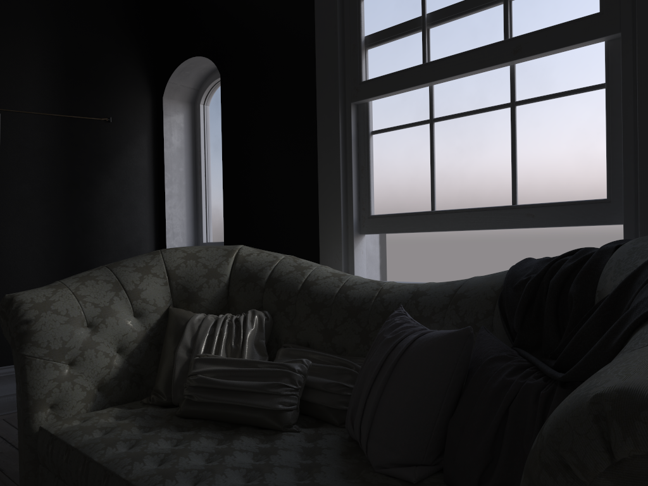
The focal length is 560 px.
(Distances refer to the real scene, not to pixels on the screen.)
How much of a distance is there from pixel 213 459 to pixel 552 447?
131 centimetres

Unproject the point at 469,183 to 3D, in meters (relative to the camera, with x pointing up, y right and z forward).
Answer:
(0.33, 0.69, 2.66)

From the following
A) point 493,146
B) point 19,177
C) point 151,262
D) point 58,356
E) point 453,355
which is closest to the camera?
point 453,355

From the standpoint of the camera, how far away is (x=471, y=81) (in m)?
2.64

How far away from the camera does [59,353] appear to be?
7.77ft

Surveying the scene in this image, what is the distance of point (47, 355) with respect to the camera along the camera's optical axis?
2338 millimetres

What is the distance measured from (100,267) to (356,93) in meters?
1.60

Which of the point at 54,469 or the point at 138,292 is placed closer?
the point at 54,469

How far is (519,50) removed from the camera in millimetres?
2387

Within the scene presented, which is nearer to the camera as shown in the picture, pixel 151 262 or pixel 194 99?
pixel 151 262

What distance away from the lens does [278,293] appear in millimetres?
2630

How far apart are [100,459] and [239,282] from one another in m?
1.08

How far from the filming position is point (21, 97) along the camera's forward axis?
400 cm

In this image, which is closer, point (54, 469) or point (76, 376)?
point (54, 469)

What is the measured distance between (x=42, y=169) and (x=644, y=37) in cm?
383

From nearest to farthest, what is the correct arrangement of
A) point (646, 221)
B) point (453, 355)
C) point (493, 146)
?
point (453, 355), point (646, 221), point (493, 146)

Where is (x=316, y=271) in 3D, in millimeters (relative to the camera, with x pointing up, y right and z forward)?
(-80, -38, 2661)

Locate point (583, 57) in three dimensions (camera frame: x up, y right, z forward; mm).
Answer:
(801, 1054, 2283)

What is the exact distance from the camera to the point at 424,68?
8.94 ft

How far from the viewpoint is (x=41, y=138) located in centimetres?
409

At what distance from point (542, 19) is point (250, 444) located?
2.04 meters

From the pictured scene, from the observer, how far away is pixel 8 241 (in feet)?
12.9

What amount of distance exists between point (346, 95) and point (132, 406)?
6.32 ft
